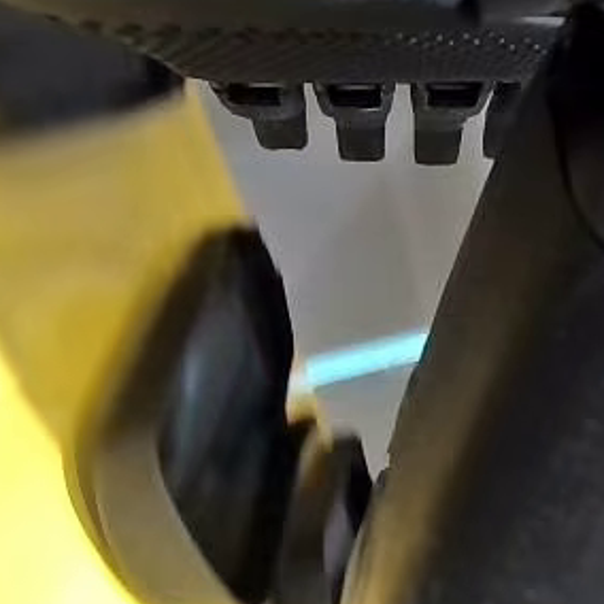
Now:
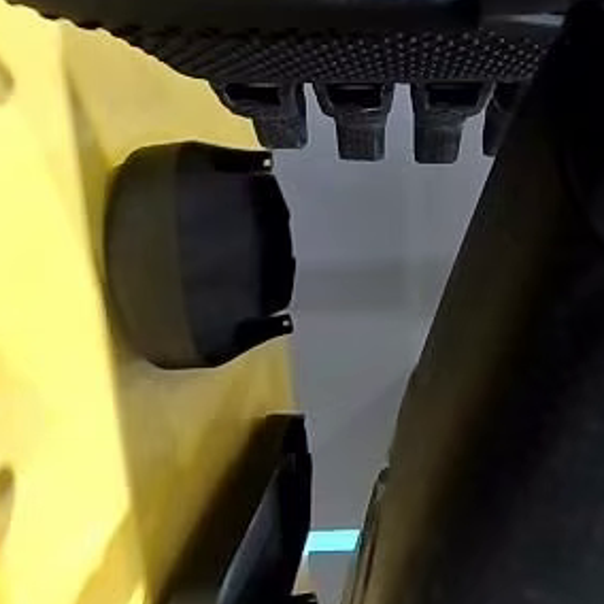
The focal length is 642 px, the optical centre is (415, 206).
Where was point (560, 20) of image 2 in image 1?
on the gripper
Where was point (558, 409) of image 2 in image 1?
on the gripper
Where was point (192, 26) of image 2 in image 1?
on the gripper
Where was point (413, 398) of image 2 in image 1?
on the gripper
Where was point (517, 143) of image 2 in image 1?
on the gripper
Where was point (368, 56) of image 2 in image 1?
on the gripper
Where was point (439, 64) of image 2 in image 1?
on the gripper
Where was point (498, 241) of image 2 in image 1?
on the gripper
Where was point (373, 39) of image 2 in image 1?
on the gripper
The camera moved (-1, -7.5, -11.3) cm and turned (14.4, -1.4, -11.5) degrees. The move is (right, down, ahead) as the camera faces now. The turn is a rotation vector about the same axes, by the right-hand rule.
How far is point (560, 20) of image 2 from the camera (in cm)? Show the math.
Match in image 1: it moves with the camera, so can't triangulate
Depth ≈ 6.2 cm
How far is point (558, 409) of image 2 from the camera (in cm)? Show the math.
Match in image 1: it moves with the camera, so can't triangulate
Depth ≈ 6.5 cm
